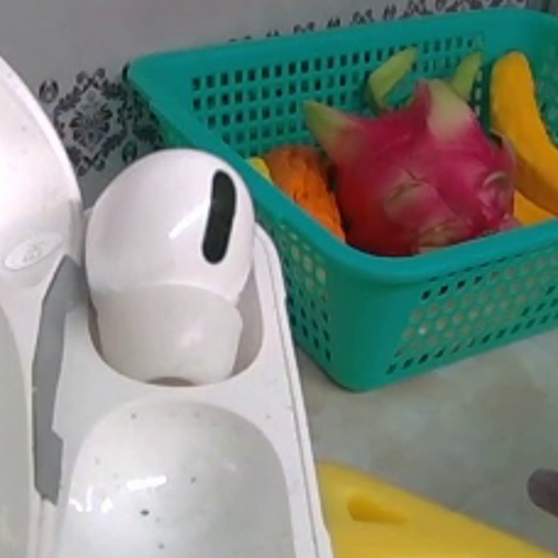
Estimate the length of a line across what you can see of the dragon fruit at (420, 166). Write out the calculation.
Physical size ≈ 9.9 cm
Edge pixels: (336, 183), (507, 149)
Apparent size = √((507 - 336)² + (183 - 149)²) = 174 px
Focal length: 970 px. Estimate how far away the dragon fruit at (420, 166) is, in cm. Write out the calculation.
Distance = focal length · physical size / apparent size = 970 · 9.9 / 174 = 55.2 cm
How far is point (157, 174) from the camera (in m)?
0.08
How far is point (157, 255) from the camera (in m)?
0.08
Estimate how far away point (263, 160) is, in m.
0.60
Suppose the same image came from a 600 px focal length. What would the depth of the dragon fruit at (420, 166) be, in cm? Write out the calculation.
Distance = focal length · physical size / apparent size = 600 · 9.9 / 174 = 34.1 cm
